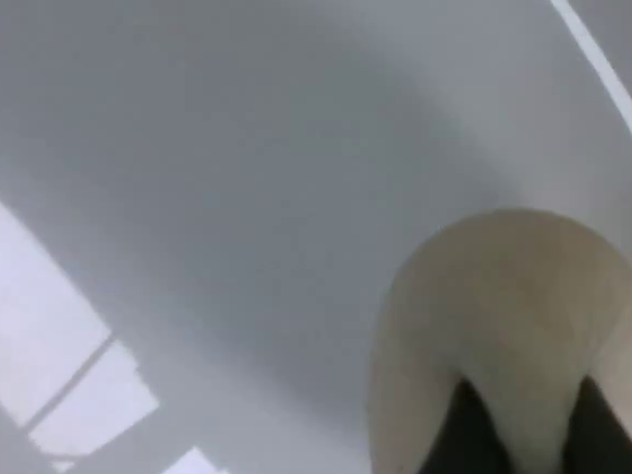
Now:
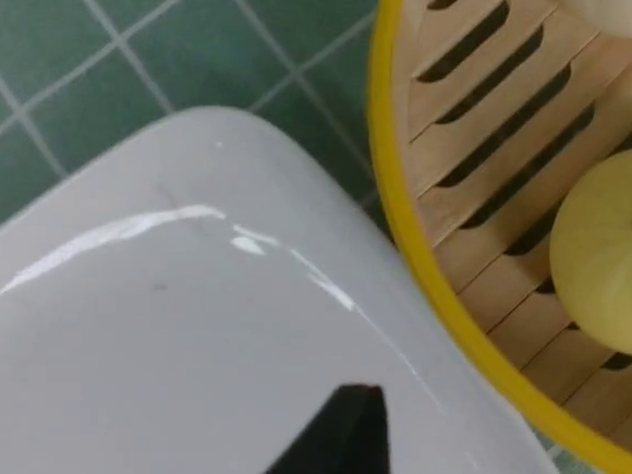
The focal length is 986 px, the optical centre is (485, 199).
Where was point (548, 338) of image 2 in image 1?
out of view
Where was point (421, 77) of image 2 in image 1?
out of view
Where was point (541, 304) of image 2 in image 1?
out of view
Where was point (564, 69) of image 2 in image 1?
out of view
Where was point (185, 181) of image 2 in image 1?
out of view
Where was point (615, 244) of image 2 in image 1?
out of view
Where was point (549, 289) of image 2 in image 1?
out of view
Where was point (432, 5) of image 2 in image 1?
out of view
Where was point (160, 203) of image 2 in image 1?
out of view
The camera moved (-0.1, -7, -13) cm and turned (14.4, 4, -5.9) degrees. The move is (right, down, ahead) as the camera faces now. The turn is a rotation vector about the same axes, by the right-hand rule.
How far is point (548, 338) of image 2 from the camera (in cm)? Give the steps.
Same point in image 1: out of view, so can't triangulate
Depth by eye ≈ 28.1 cm
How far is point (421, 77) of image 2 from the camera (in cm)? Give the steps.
Same point in image 1: out of view, so can't triangulate
Depth by eye ≈ 30.1 cm
